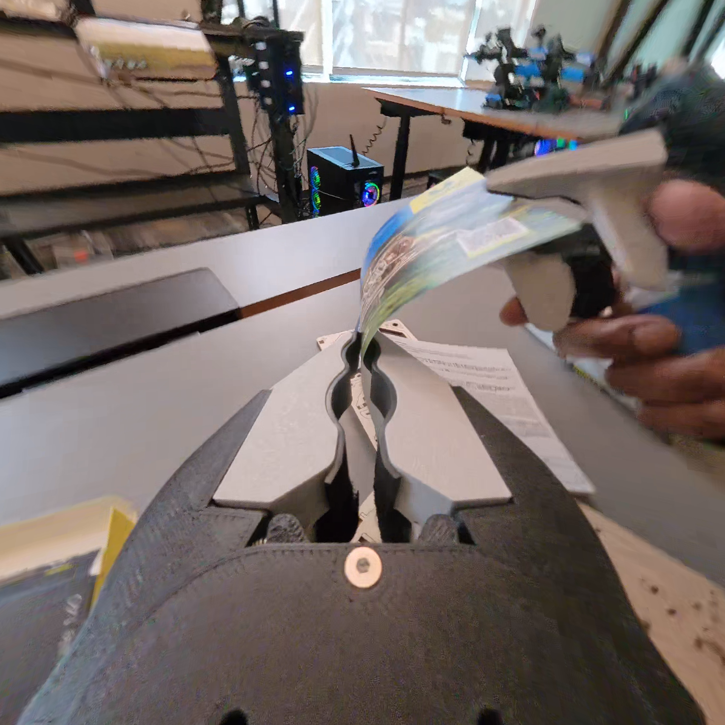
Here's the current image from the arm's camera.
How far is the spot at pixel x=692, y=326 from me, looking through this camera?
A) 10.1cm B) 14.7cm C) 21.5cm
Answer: B) 14.7cm
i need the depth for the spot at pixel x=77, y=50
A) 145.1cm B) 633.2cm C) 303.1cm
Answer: A) 145.1cm
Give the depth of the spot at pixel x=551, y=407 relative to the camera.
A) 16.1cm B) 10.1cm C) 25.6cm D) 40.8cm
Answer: C) 25.6cm
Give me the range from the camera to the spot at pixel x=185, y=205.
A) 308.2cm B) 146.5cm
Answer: B) 146.5cm
